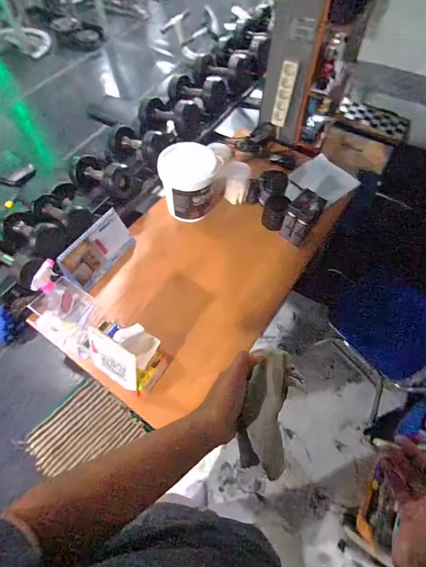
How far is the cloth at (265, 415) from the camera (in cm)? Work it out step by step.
Opposite edges: (276, 349), (270, 480)
Actual size ≈ 17.6 cm
Apparent size = √((276 - 270)² + (480 - 349)²) = 131 px
Focal length ≈ 310 px
Distance from the camera = focal length · actual size / apparent size = 310 · 17.6 / 131 = 41.6 cm
